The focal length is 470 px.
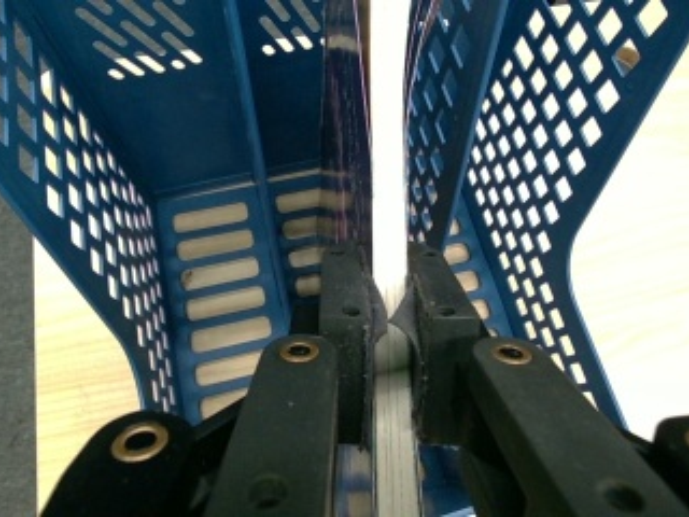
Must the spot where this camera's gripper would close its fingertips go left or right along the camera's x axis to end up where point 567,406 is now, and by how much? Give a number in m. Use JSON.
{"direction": "right", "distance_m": 0.021}

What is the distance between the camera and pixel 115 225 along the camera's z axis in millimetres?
256

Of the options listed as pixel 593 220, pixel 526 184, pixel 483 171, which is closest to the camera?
pixel 526 184

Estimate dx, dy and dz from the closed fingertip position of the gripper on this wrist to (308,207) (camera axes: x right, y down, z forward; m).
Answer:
(-0.037, -0.049, 0.269)

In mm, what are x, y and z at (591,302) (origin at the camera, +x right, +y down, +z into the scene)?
(197, 35, 373)

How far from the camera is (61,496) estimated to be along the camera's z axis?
0.166ft

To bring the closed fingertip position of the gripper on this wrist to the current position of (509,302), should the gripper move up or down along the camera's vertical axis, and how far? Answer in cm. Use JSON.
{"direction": "down", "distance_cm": 2.6}

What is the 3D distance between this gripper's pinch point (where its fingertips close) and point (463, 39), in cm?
11.5

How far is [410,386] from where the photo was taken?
0.087 m

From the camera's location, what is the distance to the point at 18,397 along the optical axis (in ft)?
2.936

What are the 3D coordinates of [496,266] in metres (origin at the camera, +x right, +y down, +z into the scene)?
(0.117, 0.006, 0.363)

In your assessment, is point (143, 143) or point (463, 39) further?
point (143, 143)

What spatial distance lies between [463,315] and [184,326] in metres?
0.298

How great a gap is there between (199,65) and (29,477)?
36.57 inches

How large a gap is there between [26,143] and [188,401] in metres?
0.211

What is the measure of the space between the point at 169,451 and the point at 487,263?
0.346 meters

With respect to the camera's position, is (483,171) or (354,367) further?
(483,171)

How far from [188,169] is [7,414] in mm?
837

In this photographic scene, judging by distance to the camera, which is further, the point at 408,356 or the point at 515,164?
the point at 515,164

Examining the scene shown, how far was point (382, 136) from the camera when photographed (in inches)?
3.97

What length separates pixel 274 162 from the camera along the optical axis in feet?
1.227

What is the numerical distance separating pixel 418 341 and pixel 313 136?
0.290m

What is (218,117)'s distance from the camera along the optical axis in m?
0.306

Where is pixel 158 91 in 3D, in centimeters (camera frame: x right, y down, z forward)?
(-10.8, -9.7, 27.0)

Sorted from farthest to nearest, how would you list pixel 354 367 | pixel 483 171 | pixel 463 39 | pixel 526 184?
pixel 483 171, pixel 526 184, pixel 463 39, pixel 354 367

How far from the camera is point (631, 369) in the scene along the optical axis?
0.357m

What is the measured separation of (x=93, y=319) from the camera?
0.342 metres
